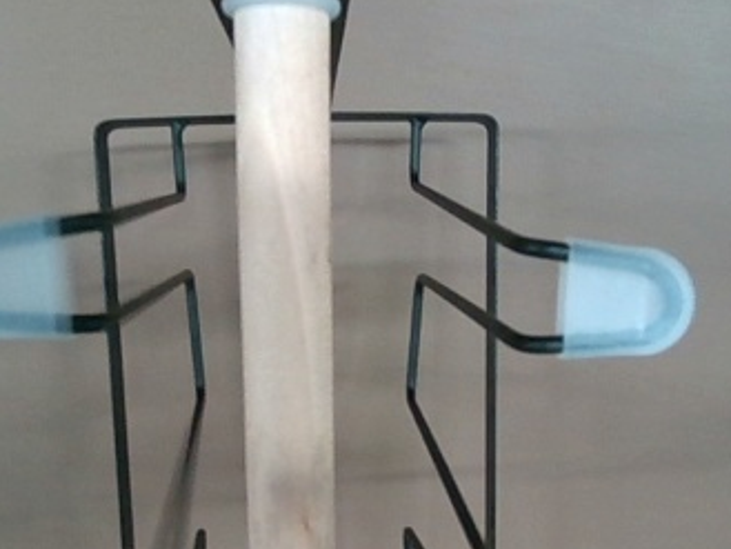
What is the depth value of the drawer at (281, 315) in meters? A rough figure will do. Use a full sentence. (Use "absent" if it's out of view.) absent
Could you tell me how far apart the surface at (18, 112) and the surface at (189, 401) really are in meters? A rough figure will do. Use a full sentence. In the real scene, the surface at (18, 112) and the surface at (189, 401) are separated by 0.13 metres, point to point.
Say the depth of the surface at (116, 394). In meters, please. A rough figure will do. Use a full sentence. The camera is separated from the surface at (116, 394) by 0.35 metres.
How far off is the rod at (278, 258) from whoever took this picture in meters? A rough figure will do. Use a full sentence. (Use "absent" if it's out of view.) Seen from the camera, the rod at (278, 258) lies at a depth of 0.13 metres.
